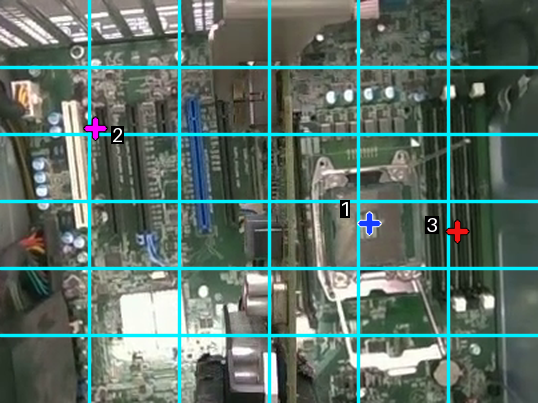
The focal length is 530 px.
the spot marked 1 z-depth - 38 cm.
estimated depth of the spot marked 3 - 39 cm.
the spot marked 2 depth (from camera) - 36 cm.
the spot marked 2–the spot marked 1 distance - 20 cm.
